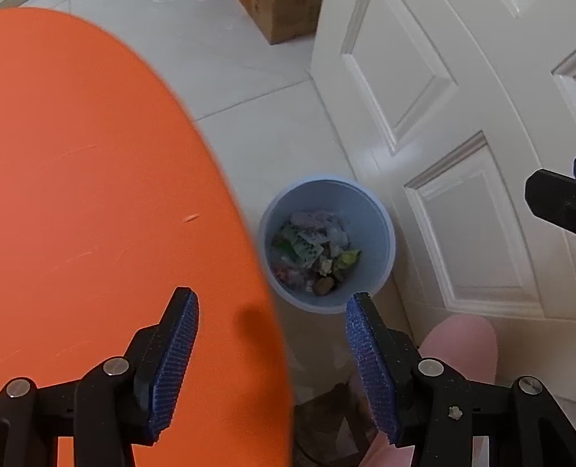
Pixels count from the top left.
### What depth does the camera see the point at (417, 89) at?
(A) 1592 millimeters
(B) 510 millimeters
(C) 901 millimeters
(B) 510 millimeters

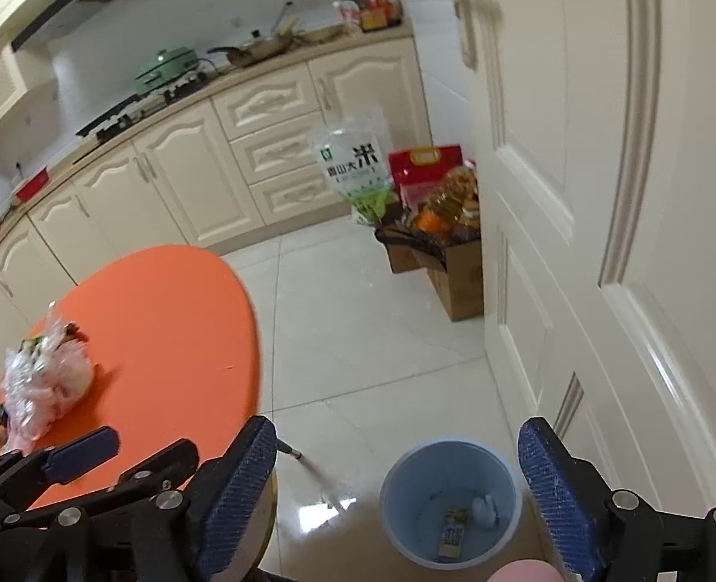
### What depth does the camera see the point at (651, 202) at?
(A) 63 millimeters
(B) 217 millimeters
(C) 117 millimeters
(B) 217 millimeters

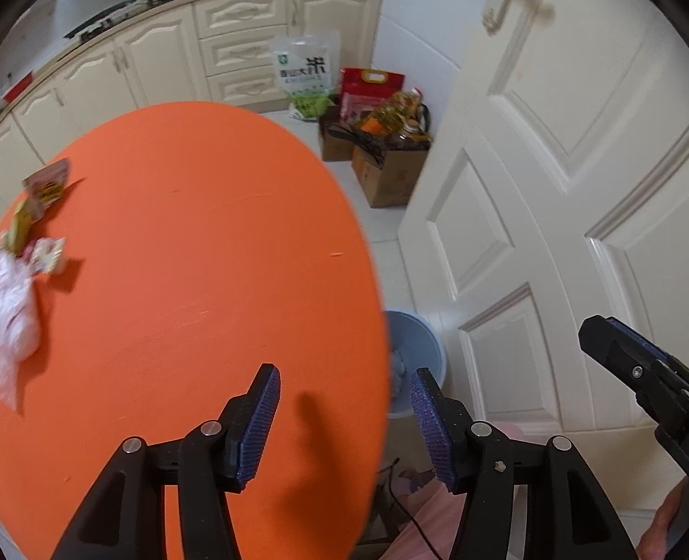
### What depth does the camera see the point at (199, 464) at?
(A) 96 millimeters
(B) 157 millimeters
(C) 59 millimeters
(C) 59 millimeters

